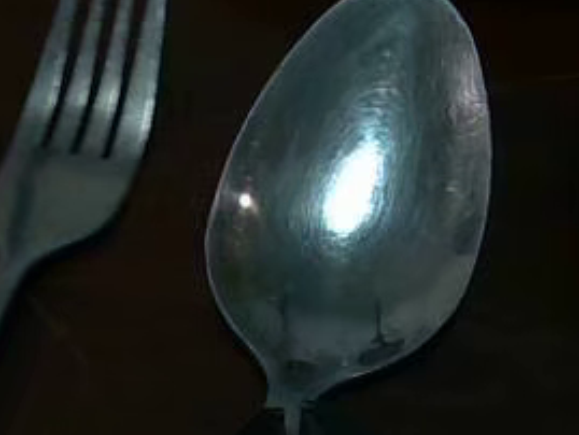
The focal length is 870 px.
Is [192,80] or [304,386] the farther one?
[192,80]

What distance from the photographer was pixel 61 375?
4.47 inches

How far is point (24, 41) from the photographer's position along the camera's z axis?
15.1 cm

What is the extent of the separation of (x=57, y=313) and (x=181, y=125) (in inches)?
1.49

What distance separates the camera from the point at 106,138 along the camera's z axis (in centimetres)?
13.5

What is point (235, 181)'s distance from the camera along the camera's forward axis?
11.7 cm

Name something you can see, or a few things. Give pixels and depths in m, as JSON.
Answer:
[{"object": "silver spoon", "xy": [347, 184], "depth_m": 0.116}]

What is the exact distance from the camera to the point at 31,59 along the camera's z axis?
0.485 ft

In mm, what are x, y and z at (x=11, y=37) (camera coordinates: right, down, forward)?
(-48, -31, 151)

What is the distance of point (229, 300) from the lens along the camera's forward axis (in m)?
0.110

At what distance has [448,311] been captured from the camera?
11.1 cm

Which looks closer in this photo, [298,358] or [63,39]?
[298,358]

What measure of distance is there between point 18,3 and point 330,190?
0.248 ft

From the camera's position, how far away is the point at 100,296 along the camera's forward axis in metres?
0.121

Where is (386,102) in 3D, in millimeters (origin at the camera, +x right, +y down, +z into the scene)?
(13, -15, 122)

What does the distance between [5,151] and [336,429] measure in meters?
0.072

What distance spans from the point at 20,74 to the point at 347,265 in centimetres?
6.9
